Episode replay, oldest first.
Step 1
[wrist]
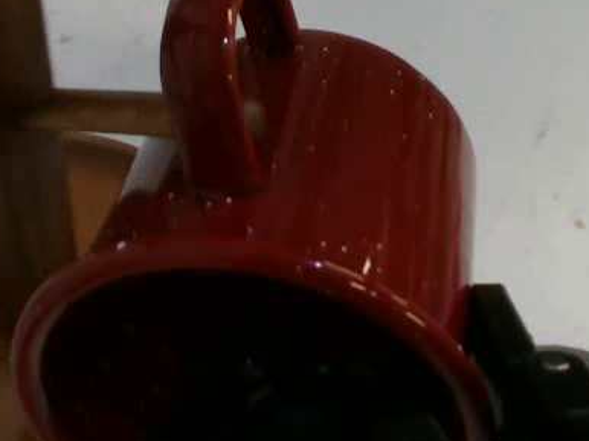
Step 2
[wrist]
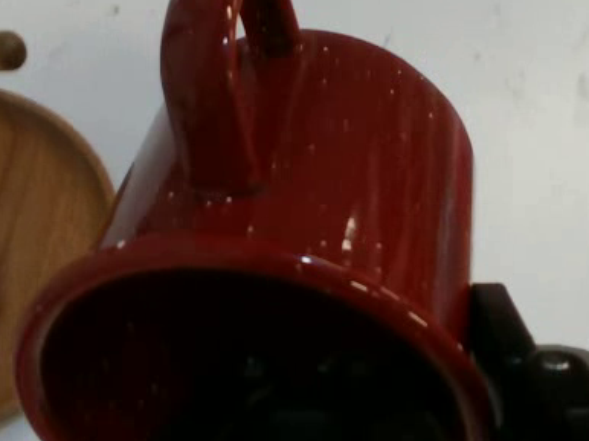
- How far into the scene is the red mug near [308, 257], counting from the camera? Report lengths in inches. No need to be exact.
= 5
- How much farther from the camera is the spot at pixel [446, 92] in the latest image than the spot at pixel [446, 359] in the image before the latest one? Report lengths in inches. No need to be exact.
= 11
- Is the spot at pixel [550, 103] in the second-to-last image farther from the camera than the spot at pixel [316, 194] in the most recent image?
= Yes.
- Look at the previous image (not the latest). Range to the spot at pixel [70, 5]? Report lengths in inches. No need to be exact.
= 16
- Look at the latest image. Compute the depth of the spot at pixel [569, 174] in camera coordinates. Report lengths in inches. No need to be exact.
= 16
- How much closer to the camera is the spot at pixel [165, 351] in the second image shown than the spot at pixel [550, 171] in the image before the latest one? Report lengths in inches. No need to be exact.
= 8
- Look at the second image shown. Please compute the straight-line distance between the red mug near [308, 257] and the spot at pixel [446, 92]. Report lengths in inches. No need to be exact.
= 12
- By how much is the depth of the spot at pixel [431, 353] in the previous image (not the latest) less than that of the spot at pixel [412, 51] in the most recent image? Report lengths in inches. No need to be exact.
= 12
